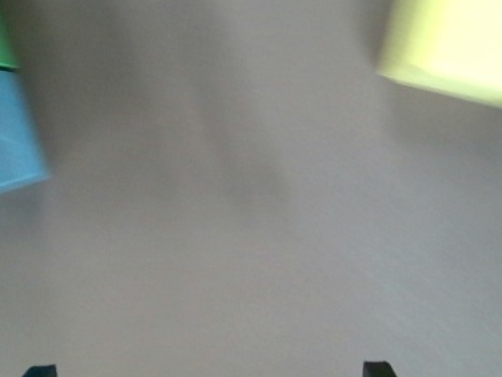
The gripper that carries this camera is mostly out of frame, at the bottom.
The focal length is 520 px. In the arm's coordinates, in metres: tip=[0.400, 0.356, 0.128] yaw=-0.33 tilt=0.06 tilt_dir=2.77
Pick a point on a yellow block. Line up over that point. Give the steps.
Yellow block: at (495, 16)
Going straight down, the gripper lands at: (238, 262)
Error right in the picture ≈ 0.114 m
Error up in the picture ≈ 0.121 m
Picture right, in the arm's axes = (cos(yaw), sin(yaw)) = (cos(-0.33), sin(-0.33)) = (0.946, -0.324)
Picture up, in the arm's axes = (-sin(yaw), cos(yaw)) = (0.324, 0.946)
Move = error right · picture right + error up · picture up = 0.114 · (0.946, -0.324) + 0.121 · (0.324, 0.946) = (0.147, 0.078) m
Target = tip + move = (0.400, 0.356) + (0.147, 0.078) = (0.547, 0.434) m
Distance to move = √(0.147² + 0.078²) = 0.166 m
Lined up before moving (within 0.02 m)? 0.166 ≥ 0.02, so no
